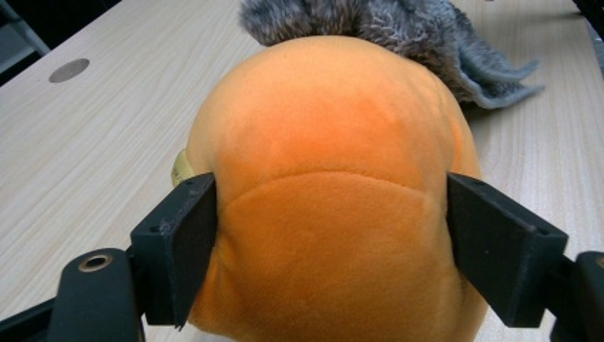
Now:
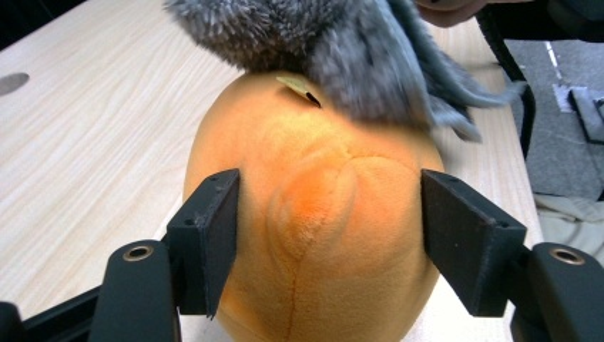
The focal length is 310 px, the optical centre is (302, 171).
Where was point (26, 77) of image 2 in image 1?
[87, 62]
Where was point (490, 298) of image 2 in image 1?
on the gripper
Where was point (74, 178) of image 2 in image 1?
[129, 155]
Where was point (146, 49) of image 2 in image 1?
[193, 30]
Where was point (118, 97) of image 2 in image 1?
[168, 77]
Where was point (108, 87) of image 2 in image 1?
[159, 68]
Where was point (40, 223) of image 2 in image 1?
[100, 195]
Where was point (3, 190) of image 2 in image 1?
[69, 165]
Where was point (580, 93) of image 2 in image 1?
out of view
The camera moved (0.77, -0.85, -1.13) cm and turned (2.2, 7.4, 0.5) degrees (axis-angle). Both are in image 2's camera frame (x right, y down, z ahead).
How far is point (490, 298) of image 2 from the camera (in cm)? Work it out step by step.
Match in image 1: it moves with the camera, so can't triangulate
Estimated depth ≈ 6.9 cm
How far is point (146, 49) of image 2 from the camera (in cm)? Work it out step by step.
Match in image 1: (193, 30)
Lens distortion: small
With the camera's turn undone = (193, 30) rotated by (-2.2, -7.4, -0.5) degrees = (147, 38)
Parallax in y = 38 − 49 = -11 px
Pixels from centre = 38 − 171 = -133 px
Depth = (focal length × move down − pixels from centre × move ahead) ÷ parallax = (310 × (-0.85) − (-133) × (-1.13)) ÷ (-11) = (-263.5 − 150.29) ÷ (-11) = -413.79 ÷ (-11) = 37.6 cm
